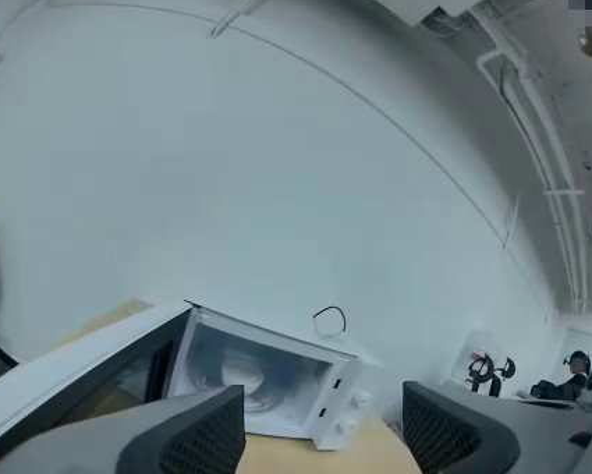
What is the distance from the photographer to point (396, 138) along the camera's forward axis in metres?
1.07

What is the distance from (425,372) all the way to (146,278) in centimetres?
169.0

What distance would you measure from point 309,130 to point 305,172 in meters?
0.20

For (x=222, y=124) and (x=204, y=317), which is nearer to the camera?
(x=204, y=317)

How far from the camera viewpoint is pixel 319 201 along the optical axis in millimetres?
930

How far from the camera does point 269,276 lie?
0.85 m

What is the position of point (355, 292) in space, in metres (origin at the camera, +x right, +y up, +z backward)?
(0.287, -0.260, -0.954)

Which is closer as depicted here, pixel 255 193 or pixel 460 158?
pixel 255 193

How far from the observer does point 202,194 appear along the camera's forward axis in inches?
31.67

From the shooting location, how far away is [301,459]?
272 millimetres

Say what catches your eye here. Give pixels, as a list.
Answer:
- pale bowl [238,377]

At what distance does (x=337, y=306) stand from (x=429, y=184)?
90.4cm

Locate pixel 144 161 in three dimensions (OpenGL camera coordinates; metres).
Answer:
(-0.592, 0.317, -0.751)

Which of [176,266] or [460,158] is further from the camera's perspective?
[460,158]

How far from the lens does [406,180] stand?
42.13 inches

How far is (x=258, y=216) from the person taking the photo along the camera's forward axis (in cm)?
85.6

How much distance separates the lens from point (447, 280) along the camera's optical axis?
1132mm

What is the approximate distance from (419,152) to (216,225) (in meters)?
1.16
